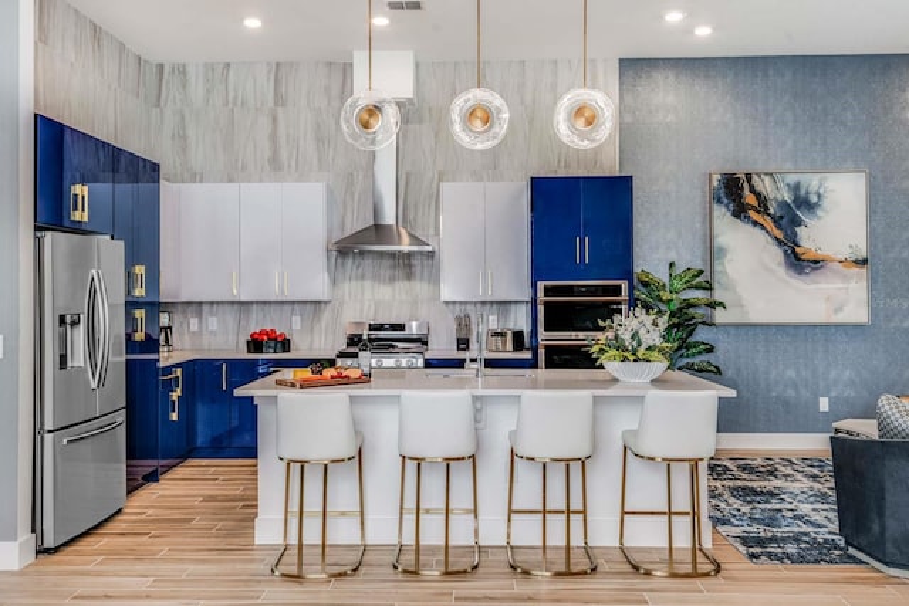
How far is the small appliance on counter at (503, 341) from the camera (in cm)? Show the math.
Endpoints: (486, 340), (524, 340)
True size: about 32.3 cm
Apparent size = 524 - 486 = 38 px
Focal length: about 730 px
Depth = focal length * true size / apparent size = 730 * 32.3 / 38 = 620.5 cm
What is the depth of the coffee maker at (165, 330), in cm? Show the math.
Endpoints: (165, 310), (167, 351)
True size: about 35.2 cm
Apparent size = sqrt((167 - 165)^2 + (351 - 310)^2) = 41 px
Depth = focal length * true size / apparent size = 730 * 35.2 / 41 = 626.7 cm
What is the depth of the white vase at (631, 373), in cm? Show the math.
Endpoints: (603, 366), (667, 367)
True size: about 34.2 cm
Apparent size = sqrt((667 - 603)^2 + (367 - 366)^2) = 64 px
Depth = focal length * true size / apparent size = 730 * 34.2 / 64 = 390.1 cm
